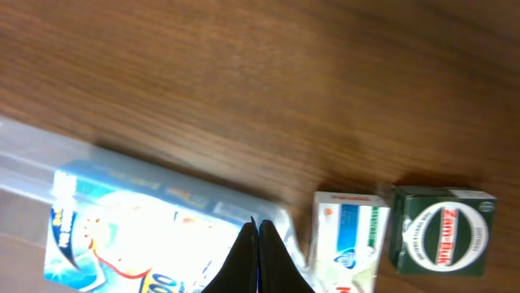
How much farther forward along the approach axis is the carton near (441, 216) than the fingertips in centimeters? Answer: About 8 centimetres
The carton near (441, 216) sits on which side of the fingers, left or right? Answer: Right
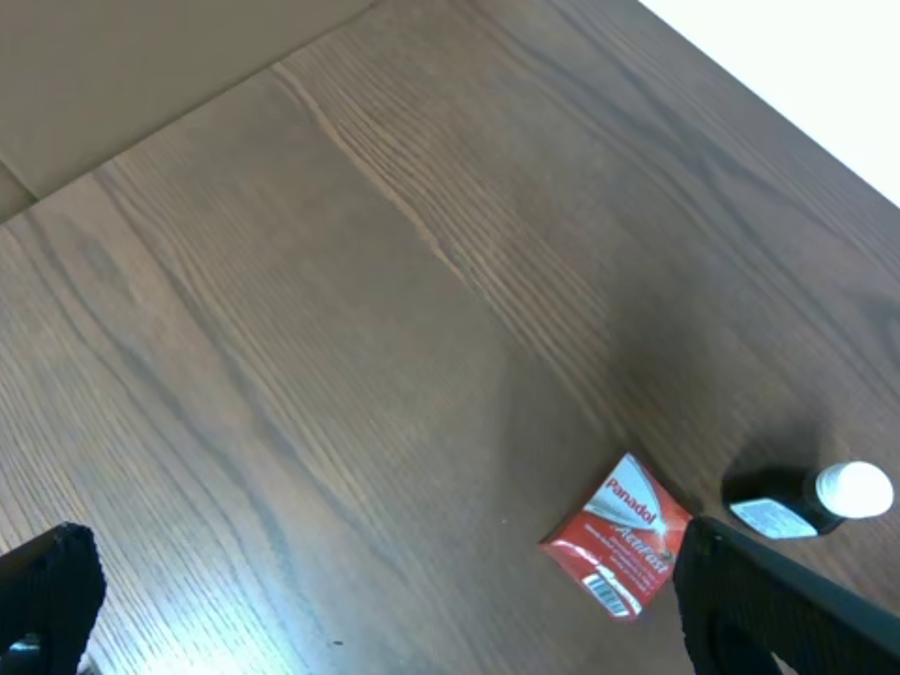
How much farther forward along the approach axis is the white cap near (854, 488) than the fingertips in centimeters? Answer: About 20 centimetres
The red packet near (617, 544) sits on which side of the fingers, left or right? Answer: Right
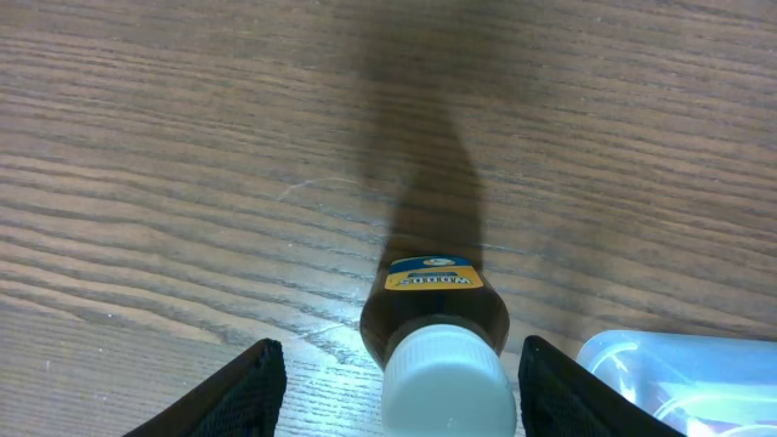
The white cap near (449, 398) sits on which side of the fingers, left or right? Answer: Right
